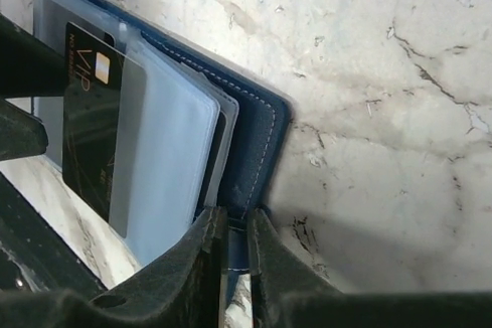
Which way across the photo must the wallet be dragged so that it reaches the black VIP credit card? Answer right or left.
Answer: Left
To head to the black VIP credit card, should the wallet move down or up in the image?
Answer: Up
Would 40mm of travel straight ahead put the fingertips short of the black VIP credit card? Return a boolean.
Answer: True
